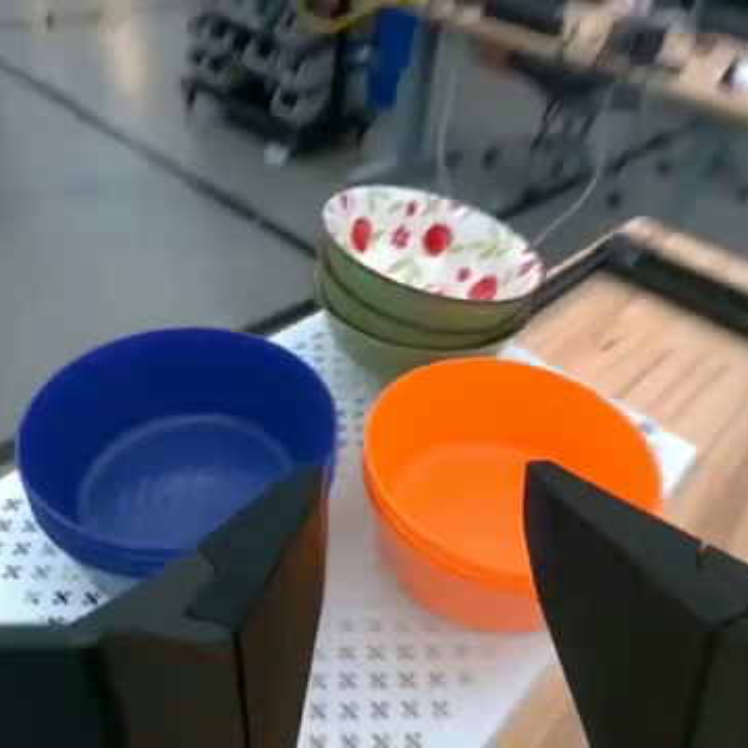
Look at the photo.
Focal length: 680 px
For the fingers to line up with the mini bowl near (370, 321), the hand should shift 0.4 inches left.
The blue bowl near (185, 414) lies roughly 9.0 inches from the fingertips.
Along where the gripper points, the separation between its tips and the mini bowl near (370, 321) is 8.7 inches.
